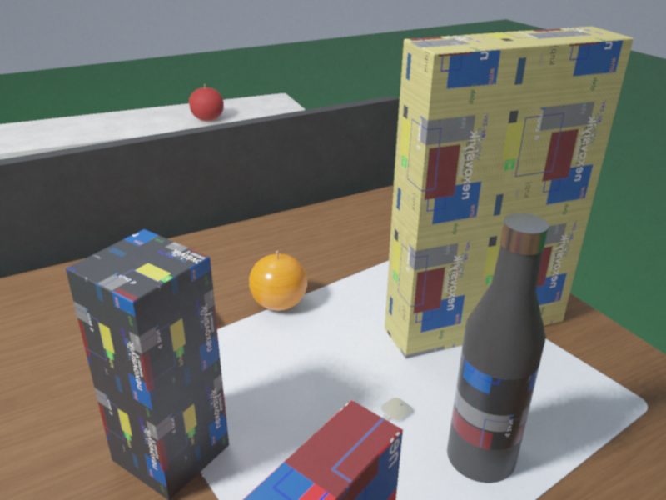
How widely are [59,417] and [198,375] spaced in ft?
0.62

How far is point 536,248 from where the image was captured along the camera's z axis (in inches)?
16.70

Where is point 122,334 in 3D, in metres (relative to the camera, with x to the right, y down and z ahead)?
(-0.145, 0.058, 0.428)

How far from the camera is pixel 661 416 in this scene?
59.3 cm

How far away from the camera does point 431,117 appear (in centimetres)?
52.2

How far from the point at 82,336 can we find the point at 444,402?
335 millimetres

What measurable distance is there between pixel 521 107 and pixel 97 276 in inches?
14.89

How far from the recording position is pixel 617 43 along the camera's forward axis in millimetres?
552

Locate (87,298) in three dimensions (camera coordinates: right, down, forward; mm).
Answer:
(-172, 34, 436)

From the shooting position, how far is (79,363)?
64.6cm

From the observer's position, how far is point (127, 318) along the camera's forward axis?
1.361ft

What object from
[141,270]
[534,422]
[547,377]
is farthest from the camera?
[547,377]

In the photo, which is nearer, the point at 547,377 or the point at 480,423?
the point at 480,423

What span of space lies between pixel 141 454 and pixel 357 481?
24.1 cm

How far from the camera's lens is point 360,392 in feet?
2.01

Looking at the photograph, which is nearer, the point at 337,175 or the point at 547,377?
the point at 547,377

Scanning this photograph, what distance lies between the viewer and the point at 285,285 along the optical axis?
69.2cm

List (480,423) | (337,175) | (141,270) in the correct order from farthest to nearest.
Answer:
(337,175), (480,423), (141,270)

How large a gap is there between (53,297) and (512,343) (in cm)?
55.1

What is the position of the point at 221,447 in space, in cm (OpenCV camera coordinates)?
(-9.7, 17.1, 54.2)

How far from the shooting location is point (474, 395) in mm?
483

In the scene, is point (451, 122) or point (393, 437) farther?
point (451, 122)

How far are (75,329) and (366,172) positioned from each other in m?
0.54
